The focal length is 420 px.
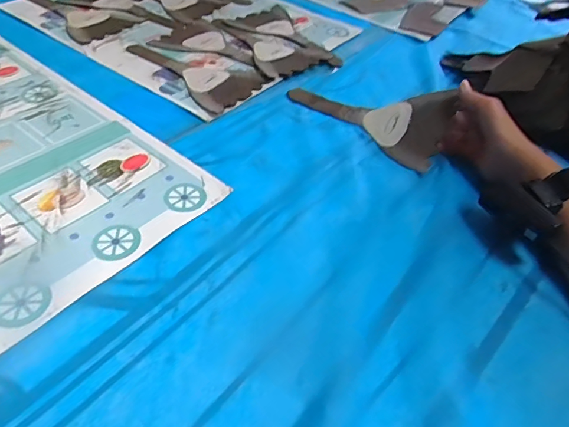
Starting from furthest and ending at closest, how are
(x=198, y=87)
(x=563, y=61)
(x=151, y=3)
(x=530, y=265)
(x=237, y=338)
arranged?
(x=151, y=3) → (x=198, y=87) → (x=563, y=61) → (x=530, y=265) → (x=237, y=338)

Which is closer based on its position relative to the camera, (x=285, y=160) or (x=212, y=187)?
(x=212, y=187)

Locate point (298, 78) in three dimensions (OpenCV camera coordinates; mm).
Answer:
(19, -189, 588)

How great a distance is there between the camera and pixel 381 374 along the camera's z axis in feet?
1.03

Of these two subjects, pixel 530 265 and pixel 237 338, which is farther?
pixel 530 265

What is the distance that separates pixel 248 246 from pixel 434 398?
0.19m

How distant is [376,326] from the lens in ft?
1.12

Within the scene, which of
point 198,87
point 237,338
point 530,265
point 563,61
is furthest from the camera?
point 198,87

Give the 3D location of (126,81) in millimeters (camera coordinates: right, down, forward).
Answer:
(-207, -172, 550)

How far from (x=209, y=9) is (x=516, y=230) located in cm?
59.8

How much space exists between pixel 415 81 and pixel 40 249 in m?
0.49

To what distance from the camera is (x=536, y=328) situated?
0.34 meters

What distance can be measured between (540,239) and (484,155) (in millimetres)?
122

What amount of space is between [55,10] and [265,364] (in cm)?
64.6

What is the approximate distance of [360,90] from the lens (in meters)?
0.58

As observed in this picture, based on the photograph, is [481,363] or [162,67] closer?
[481,363]

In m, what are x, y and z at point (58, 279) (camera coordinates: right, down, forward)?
(-0.180, 0.053, 0.335)

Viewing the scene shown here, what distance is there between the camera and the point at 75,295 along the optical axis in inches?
12.90

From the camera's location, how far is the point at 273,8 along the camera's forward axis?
2.366ft

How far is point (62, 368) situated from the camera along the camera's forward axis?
29.4 cm

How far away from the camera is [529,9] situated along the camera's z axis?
0.62 metres

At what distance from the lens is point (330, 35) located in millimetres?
676

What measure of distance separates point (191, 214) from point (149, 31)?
0.39m
